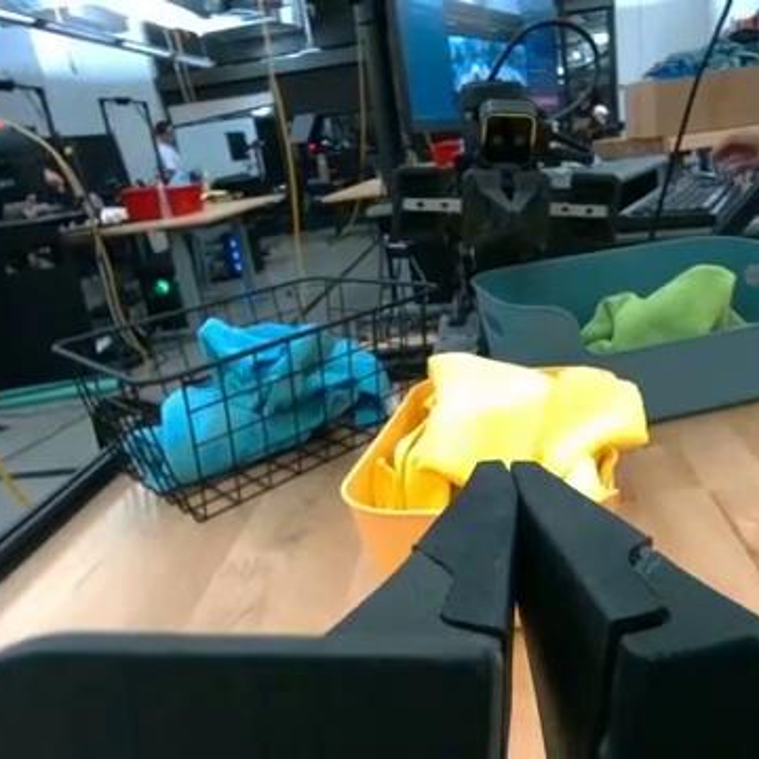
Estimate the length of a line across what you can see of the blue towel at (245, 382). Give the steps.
True span: about 12.4 cm
Endpoints: (227, 324), (269, 455)
Apparent span = sqrt((269 - 227)^2 + (455 - 324)^2) = 138 px
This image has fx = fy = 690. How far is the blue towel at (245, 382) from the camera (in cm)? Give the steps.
Depth = focal length * true span / apparent span = 690 * 12.4 / 138 = 62.0 cm
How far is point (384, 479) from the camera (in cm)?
39.5
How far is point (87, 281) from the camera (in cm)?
453.2
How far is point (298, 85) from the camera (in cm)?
470.2
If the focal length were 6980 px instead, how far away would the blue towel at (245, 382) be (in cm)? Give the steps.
Depth = focal length * true span / apparent span = 6980 * 12.4 / 138 = 627.2 cm
